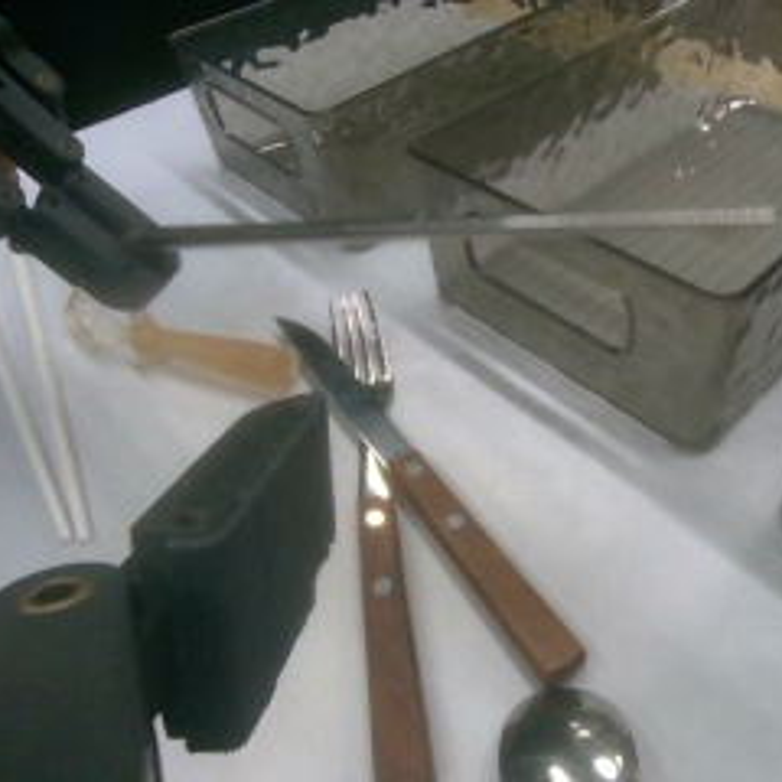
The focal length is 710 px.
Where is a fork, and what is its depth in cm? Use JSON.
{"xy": [389, 646], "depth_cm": 21.1}
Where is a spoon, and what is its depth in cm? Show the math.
Position in the image: (568, 738)
Edges: (503, 734), (630, 734)
Size in pixels = 630 - 503 = 127 px
Actual size: about 3.5 cm
Distance = focal length * actual size / size in pixels = 710 * 3.5 / 127 = 19.6 cm
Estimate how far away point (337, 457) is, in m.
0.278
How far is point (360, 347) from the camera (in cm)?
31.2
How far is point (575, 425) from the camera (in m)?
0.279
